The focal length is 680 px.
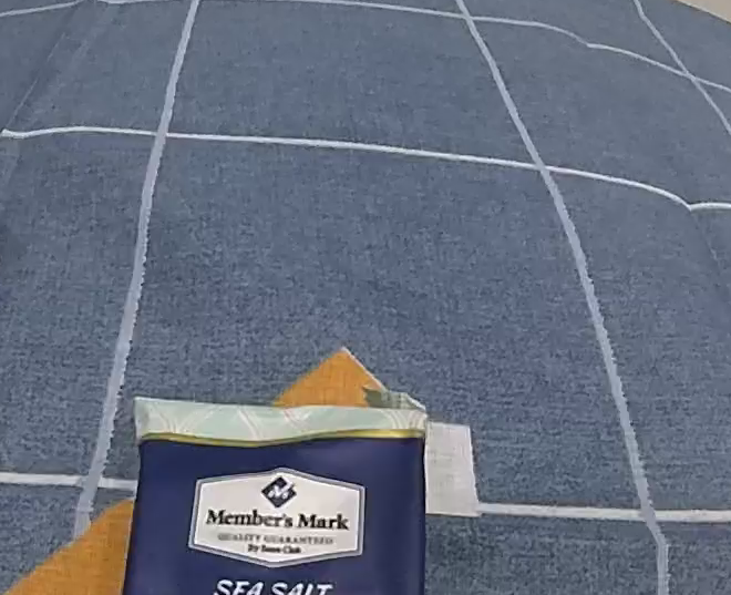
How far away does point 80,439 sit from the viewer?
138mm

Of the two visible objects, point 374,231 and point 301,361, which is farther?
point 374,231

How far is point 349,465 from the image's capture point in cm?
11.5

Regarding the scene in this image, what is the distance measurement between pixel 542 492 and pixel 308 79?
17.3 centimetres

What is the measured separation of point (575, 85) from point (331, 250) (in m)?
0.162

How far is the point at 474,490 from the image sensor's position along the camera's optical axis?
143 mm

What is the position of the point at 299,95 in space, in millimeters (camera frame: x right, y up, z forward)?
(-21, 74, 240)

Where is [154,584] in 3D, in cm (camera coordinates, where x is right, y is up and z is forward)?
(-3.5, -4.6, 10.1)

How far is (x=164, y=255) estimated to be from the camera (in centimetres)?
17.8

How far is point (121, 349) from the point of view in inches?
6.11

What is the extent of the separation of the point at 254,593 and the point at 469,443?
67 mm

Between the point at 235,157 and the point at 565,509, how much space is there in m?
0.140

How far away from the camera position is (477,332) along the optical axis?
17.3cm

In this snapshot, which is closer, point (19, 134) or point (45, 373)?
point (45, 373)

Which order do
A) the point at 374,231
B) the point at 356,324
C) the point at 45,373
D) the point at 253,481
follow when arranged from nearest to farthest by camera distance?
the point at 253,481, the point at 45,373, the point at 356,324, the point at 374,231

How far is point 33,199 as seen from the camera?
0.190m

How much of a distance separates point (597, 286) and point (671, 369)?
32mm

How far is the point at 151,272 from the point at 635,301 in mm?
136

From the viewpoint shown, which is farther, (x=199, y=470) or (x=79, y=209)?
(x=79, y=209)

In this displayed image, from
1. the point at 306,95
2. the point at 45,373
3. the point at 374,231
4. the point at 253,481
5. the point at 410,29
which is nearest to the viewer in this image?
the point at 253,481

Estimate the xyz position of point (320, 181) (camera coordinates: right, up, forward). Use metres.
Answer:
(-0.013, 0.036, 0.207)

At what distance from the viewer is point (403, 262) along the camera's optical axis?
18.7 centimetres

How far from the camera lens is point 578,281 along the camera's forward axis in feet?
0.632
